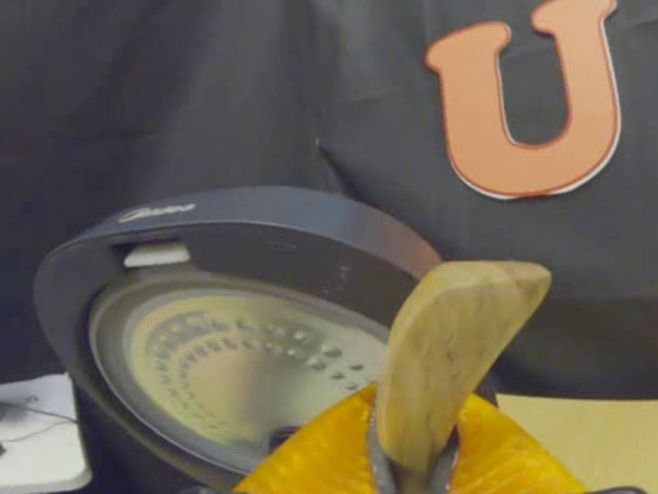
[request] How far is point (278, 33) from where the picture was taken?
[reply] Roughly 0.998 metres.
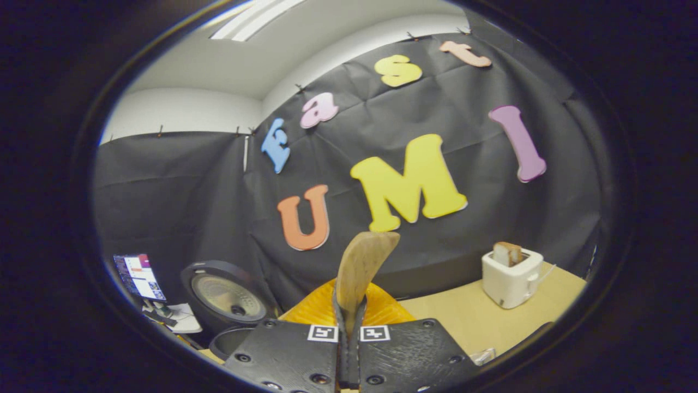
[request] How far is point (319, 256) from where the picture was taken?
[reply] Roughly 0.777 metres.
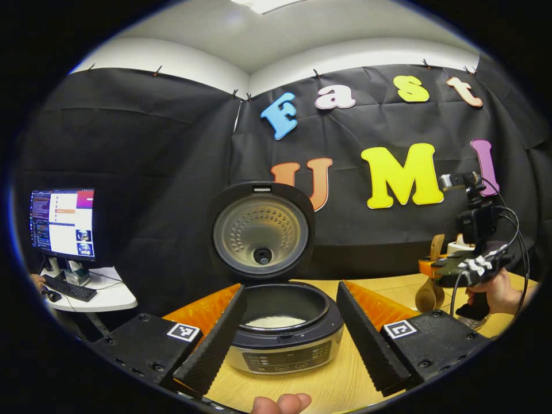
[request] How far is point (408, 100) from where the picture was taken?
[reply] Roughly 0.530 metres.
